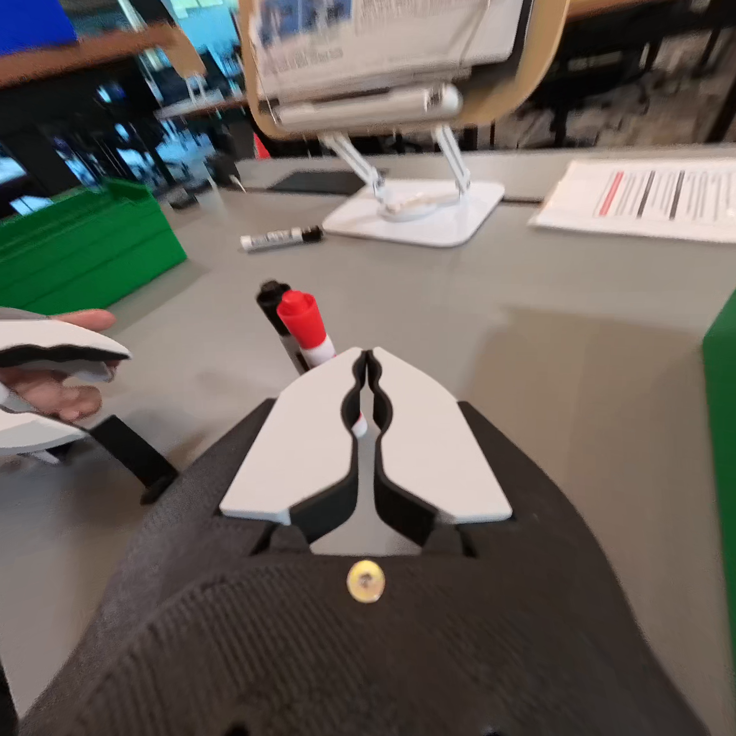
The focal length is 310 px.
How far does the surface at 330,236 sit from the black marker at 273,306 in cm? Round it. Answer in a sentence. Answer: It comes to 33 centimetres.
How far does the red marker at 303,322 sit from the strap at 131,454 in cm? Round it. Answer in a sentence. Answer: It comes to 21 centimetres.
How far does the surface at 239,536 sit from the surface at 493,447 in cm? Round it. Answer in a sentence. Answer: It comes to 6 centimetres.
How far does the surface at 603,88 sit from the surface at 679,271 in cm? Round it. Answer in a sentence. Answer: It comes to 186 centimetres.
